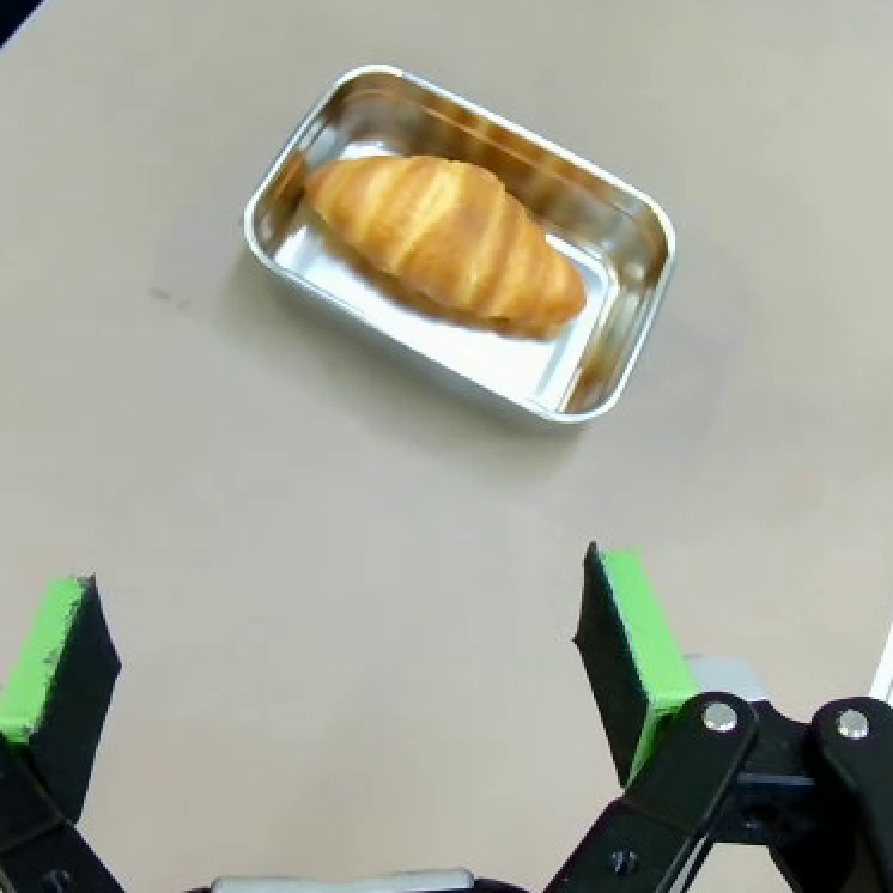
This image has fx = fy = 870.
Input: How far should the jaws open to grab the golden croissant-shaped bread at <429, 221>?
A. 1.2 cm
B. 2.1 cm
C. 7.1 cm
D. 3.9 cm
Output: C
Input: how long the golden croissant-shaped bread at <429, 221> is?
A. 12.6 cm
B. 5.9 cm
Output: A
